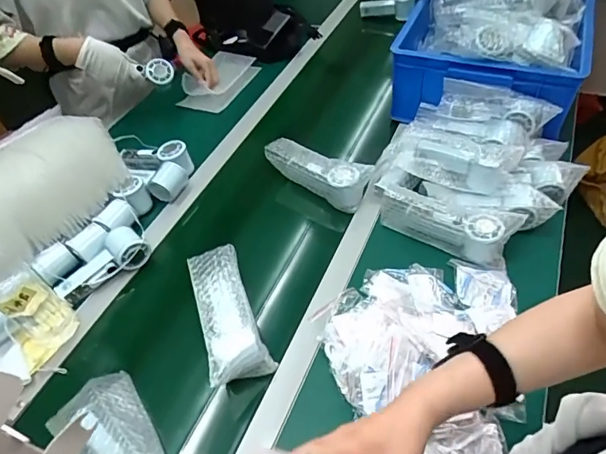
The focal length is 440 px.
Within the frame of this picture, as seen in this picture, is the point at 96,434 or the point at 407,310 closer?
the point at 96,434

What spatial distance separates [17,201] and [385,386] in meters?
0.610

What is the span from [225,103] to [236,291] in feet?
1.997

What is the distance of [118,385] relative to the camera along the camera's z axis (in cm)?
60.8

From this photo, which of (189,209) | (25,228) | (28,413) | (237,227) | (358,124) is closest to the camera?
(28,413)

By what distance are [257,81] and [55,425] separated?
2.856ft

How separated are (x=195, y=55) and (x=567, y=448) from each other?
1.029 meters

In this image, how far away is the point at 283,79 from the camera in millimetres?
1128

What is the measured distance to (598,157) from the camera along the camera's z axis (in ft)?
5.881

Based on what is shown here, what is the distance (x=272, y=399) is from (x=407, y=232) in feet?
1.118

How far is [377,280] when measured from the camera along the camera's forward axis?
0.687 metres

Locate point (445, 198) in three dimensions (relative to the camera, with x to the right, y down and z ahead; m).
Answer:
(0.243, -0.049, 0.749)

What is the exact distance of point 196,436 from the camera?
610 millimetres

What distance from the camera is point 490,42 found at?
2.450ft

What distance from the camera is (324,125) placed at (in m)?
1.644

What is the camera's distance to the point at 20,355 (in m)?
0.670

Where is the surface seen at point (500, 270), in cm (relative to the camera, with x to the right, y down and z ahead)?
(30.0, 6.6, 66.8)

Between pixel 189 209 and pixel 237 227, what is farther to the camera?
pixel 237 227

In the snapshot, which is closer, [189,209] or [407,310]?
[407,310]

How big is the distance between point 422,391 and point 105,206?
2.075 ft

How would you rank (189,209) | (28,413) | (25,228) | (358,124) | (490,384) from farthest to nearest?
(358,124), (189,209), (25,228), (28,413), (490,384)

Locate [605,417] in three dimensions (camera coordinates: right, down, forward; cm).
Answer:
(29.8, 18.7, 43.0)

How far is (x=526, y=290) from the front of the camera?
28.93 inches
